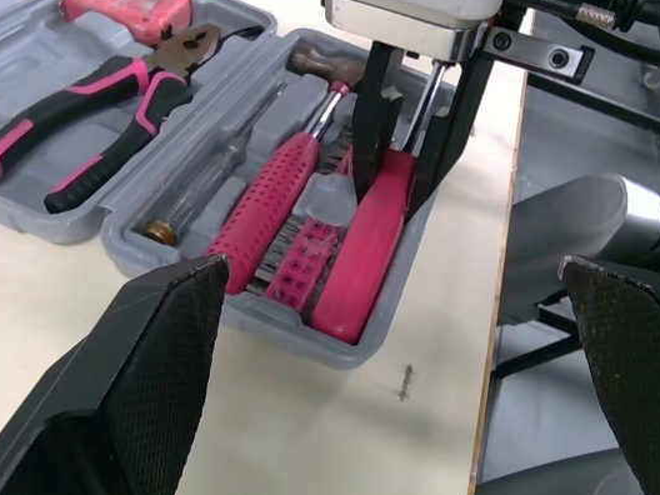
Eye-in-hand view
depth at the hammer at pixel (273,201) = 21.9 cm.
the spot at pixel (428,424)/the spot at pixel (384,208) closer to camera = The spot at pixel (428,424).
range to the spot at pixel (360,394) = 18.9 cm.
